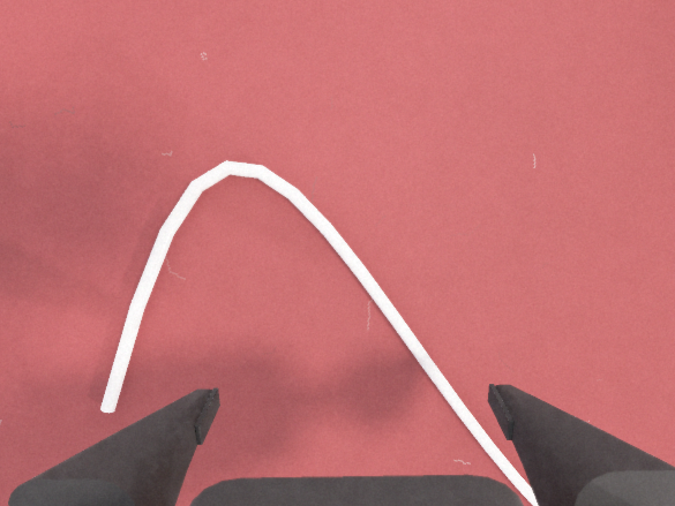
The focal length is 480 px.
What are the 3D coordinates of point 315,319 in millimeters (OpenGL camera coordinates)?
(-7, -20, -145)

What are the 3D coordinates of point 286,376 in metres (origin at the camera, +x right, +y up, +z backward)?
(-0.015, -0.038, -0.146)

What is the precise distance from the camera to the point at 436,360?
153mm

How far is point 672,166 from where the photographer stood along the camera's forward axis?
0.518 feet

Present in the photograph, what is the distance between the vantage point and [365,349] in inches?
5.85

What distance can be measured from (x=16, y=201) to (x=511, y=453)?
0.17m

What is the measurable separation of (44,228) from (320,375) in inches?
3.42

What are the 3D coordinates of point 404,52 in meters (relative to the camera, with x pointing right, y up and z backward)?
(0.019, 0.057, -0.140)

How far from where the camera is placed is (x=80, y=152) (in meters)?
0.13

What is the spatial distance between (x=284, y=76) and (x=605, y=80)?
0.327 feet

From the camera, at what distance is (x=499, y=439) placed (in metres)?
0.16

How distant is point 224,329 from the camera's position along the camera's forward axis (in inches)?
5.56

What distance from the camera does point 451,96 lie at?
0.14 metres

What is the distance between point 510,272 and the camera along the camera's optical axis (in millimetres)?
153

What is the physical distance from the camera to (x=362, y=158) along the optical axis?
0.14 m

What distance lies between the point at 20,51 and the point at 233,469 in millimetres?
129

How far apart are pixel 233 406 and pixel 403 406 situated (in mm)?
53
